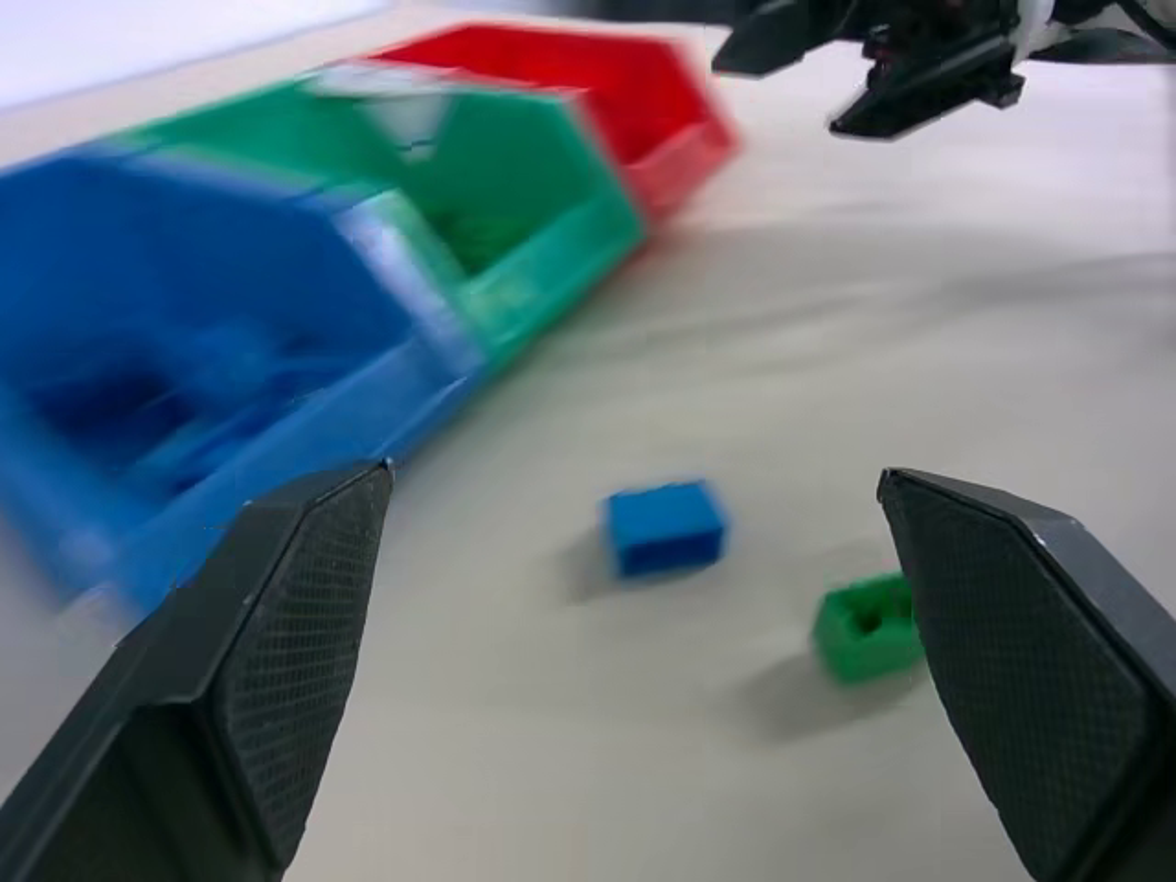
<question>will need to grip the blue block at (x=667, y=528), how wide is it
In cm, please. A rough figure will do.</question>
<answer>The width across the blue block at (x=667, y=528) works out to 2 cm.</answer>
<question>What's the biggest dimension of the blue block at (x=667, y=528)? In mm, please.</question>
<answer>The object referred to as the blue block at (x=667, y=528) is roughly 32 mm long.</answer>
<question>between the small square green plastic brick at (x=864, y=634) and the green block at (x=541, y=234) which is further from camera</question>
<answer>Of the small square green plastic brick at (x=864, y=634) and the green block at (x=541, y=234), the one with the larger depth is the green block.</answer>
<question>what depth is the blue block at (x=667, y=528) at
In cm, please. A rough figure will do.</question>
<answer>The blue block at (x=667, y=528) has a depth from the camera of 20 cm.</answer>
